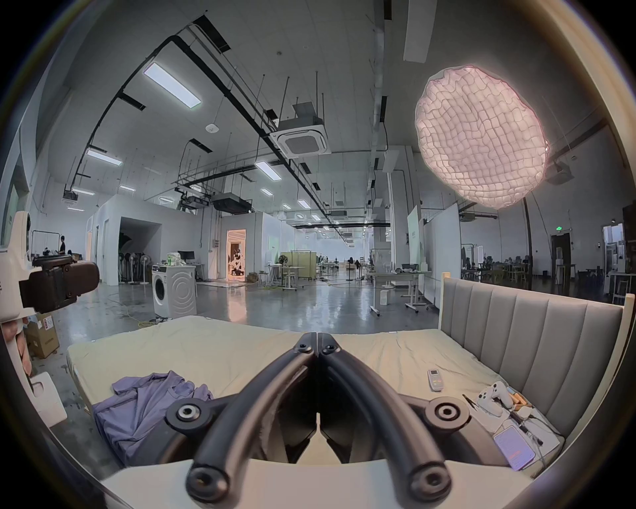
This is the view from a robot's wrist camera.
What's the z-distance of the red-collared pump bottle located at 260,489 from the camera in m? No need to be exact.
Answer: not visible
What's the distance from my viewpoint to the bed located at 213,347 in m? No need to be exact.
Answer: 0.8
